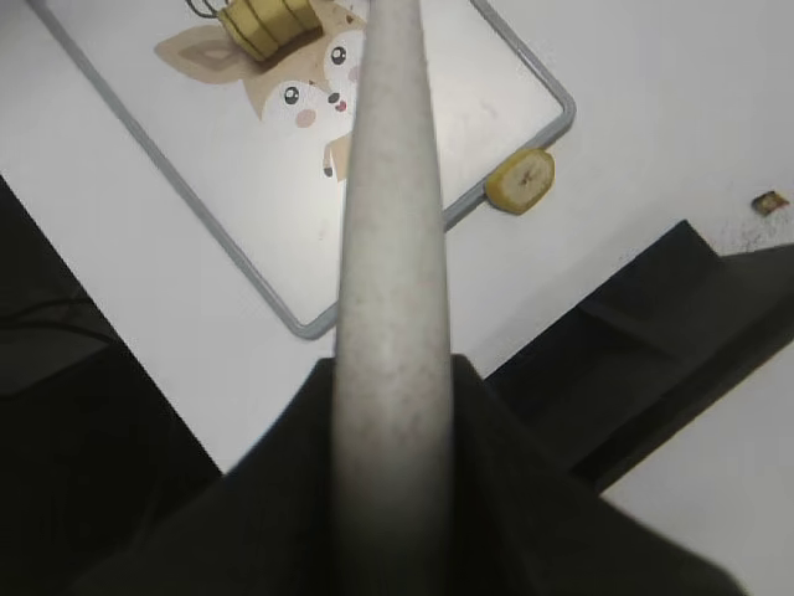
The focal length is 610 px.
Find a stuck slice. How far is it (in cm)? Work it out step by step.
Position in the image: (519, 183)
Opposite edges: (496, 206), (548, 154)
Apparent size = √((548 - 496)² + (206 - 154)²) = 74 px
Actual size ≈ 4.3 cm
Depth = focal length × actual size / apparent size = 610 × 4.3 / 74 = 35.4 cm
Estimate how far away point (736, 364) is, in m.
0.239
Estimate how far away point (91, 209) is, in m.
0.402
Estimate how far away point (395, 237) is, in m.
0.090
